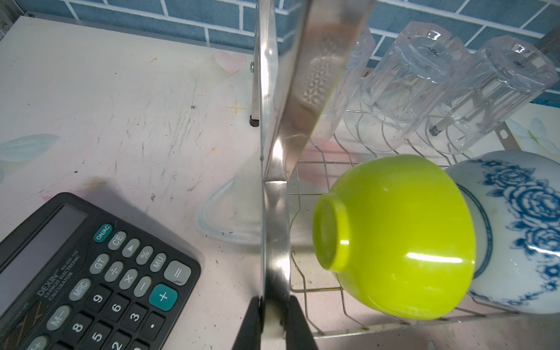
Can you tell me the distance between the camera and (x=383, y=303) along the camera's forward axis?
10.2 cm

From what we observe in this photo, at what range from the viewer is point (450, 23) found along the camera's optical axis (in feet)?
1.067

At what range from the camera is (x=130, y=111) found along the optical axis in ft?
0.877

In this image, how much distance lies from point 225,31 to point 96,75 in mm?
211

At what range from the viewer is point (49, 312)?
0.160m

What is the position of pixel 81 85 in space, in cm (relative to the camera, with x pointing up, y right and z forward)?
(13.7, -26.3, 27.1)

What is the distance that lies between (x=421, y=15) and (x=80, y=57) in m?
0.526

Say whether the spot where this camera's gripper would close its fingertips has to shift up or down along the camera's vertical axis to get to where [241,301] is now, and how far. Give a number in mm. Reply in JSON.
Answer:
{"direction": "down", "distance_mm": 56}

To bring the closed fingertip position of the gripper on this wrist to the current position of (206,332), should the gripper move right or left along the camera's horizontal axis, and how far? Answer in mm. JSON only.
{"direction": "left", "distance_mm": 63}

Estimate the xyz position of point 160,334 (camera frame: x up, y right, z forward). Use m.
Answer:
(-0.119, -0.100, 0.175)

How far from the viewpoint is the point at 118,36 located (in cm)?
31.3

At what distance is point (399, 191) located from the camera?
4.15 inches

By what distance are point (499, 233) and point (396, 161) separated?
3.14 inches

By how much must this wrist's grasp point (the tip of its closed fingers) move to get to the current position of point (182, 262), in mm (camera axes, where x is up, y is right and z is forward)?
(-15, -90, 103)

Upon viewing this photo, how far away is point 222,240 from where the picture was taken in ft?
0.733

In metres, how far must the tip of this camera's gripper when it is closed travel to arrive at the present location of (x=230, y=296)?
0.129

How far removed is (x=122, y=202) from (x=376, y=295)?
25.7cm

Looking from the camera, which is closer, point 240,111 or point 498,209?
point 498,209

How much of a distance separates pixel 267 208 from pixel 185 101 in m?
0.273

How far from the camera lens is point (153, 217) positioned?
221mm

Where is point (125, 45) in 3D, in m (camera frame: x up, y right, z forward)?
(0.215, -0.231, 0.309)

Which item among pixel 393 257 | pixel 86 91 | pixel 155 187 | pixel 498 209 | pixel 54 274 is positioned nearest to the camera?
pixel 393 257

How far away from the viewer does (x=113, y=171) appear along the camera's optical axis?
23.4 cm

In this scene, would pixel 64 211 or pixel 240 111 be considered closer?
pixel 64 211

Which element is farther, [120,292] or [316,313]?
[316,313]

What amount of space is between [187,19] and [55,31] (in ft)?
0.631

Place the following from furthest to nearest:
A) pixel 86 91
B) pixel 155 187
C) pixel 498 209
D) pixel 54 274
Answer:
pixel 86 91, pixel 155 187, pixel 54 274, pixel 498 209
